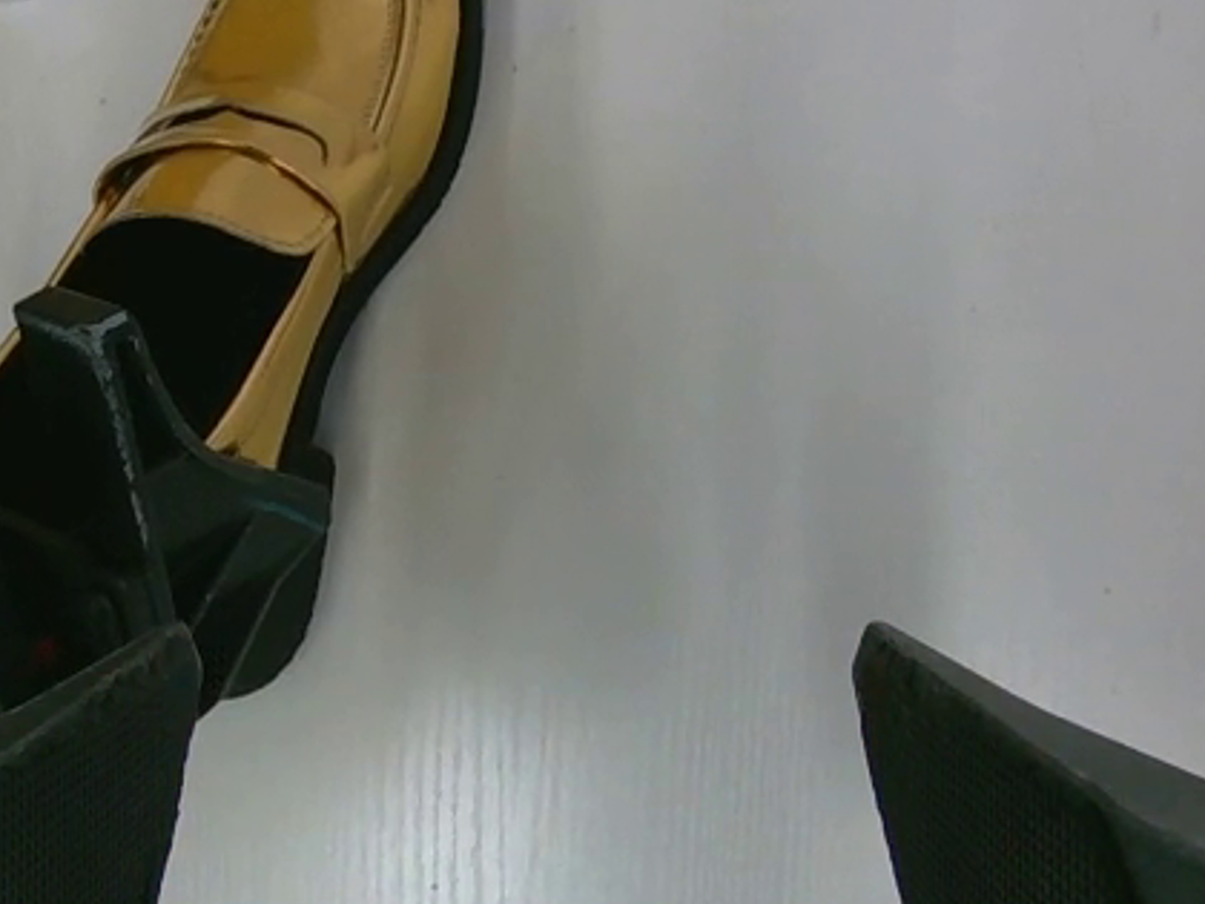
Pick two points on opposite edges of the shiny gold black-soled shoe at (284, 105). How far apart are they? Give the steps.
Real size ≈ 8.3 cm
Edge pixels: (181, 63), (451, 175)
Size in pixels = √((451 - 181)² + (175 - 63)²) = 292 px
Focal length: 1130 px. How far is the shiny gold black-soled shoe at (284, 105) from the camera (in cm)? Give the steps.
Distance = focal length × real size / size in pixels = 1130 × 8.3 / 292 = 32.1 cm
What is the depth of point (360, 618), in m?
0.341
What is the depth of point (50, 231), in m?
0.390
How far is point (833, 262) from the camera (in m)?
0.316
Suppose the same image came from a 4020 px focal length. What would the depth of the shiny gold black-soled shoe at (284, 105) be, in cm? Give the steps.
Distance = focal length × real size / size in pixels = 4020 × 8.3 / 292 = 114.3 cm
